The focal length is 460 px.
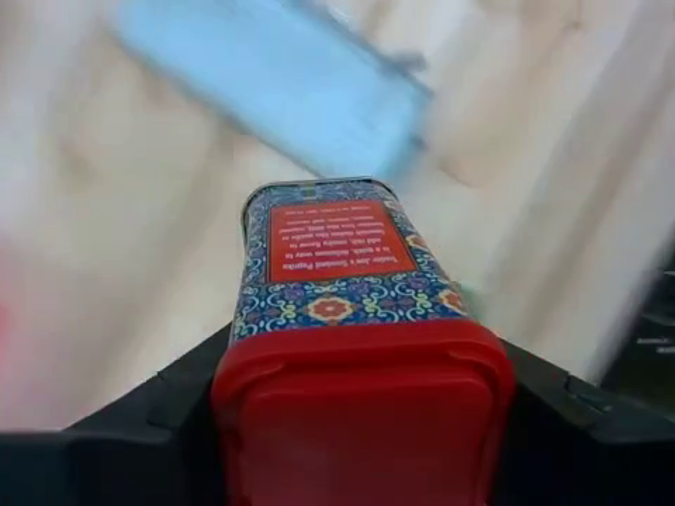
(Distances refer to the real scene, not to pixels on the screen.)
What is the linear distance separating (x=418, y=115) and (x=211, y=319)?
0.742ft

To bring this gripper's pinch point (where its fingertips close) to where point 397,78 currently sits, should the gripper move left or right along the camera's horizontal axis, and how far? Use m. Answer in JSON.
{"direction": "right", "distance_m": 0.042}

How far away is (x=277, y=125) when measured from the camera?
1.064ft

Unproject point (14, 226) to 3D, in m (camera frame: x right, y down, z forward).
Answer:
(-0.236, -0.019, 0.316)

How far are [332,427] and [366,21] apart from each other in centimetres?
34.5

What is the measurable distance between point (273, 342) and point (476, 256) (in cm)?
34.6

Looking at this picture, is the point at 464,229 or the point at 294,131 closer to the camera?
the point at 294,131

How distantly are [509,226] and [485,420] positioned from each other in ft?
1.138

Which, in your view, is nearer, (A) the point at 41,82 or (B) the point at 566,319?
(A) the point at 41,82

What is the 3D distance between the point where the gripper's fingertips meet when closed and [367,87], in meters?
0.260

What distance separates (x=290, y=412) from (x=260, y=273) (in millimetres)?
31

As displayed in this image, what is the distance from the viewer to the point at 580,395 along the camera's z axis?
0.070 m

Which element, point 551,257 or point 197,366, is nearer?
point 197,366

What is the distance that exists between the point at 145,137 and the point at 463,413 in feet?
1.056

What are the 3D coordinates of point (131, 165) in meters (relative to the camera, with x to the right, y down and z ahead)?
(-0.152, -0.065, 0.327)

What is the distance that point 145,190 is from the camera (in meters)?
0.331

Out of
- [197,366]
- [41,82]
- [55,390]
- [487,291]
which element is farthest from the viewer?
[487,291]

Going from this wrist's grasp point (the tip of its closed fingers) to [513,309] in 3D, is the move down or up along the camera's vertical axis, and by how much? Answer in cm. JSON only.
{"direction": "down", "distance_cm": 2.9}

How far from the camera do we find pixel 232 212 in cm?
34.6

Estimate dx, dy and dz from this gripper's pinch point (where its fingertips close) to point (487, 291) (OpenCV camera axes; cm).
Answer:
(12.4, 1.3, 28.7)

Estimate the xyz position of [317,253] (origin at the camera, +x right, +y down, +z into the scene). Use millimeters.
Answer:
(-4, 0, 94)

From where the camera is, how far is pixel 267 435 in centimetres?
6.7

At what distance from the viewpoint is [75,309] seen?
33.3 cm

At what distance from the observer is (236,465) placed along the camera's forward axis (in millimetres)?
71

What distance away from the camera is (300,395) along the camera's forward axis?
6.5cm

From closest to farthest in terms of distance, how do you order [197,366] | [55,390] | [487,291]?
[197,366] → [55,390] → [487,291]

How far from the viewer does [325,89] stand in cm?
32.4
